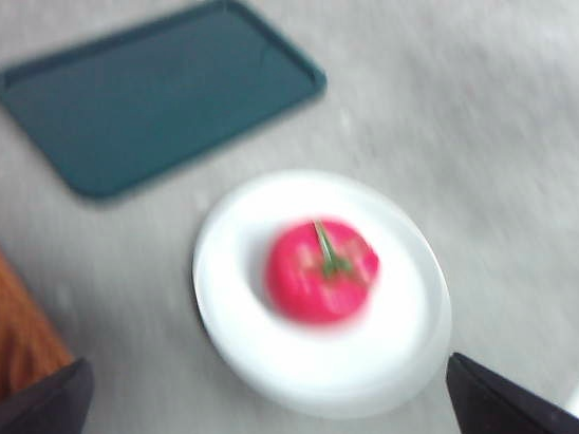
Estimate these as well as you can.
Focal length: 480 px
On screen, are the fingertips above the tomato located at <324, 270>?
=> no
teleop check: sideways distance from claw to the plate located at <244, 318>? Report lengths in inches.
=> 0.8 inches left
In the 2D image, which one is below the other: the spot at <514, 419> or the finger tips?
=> the spot at <514, 419>
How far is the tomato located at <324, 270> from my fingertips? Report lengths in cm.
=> 18.7 centimetres
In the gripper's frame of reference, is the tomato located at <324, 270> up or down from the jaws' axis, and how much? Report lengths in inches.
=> 1.8 inches down
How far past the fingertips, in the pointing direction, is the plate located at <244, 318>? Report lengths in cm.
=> 19.4 centimetres
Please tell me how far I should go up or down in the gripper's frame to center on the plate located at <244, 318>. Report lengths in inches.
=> 3.5 inches down
